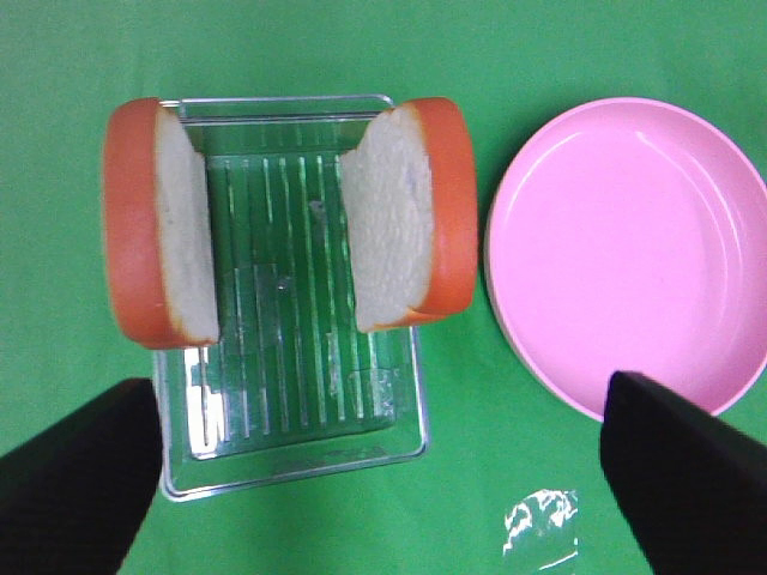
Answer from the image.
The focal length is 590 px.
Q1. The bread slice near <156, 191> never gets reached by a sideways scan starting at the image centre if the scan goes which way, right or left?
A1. Right

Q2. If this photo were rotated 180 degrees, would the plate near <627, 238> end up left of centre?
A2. Yes

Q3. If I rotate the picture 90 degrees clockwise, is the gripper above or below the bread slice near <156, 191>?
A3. Below

